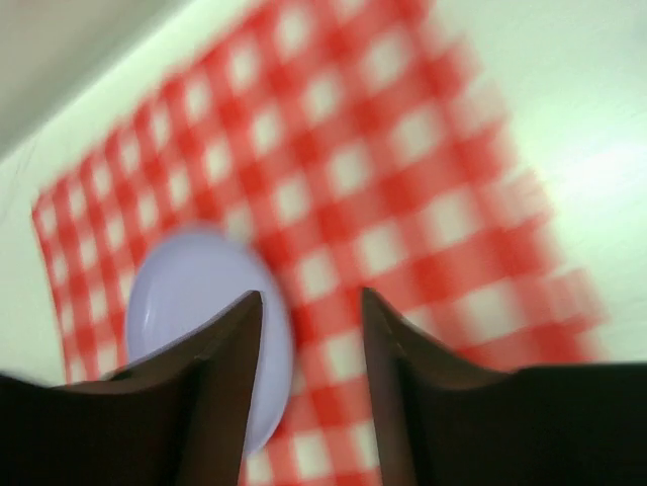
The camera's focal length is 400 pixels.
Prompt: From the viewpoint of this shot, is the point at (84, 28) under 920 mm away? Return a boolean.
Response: true

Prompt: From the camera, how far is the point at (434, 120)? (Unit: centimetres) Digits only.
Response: 26.8

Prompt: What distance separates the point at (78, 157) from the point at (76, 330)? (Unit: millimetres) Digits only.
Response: 203

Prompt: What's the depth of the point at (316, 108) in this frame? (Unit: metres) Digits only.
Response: 0.310

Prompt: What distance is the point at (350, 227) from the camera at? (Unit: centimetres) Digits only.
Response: 29.5

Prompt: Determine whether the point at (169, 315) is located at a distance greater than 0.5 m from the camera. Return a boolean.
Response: false

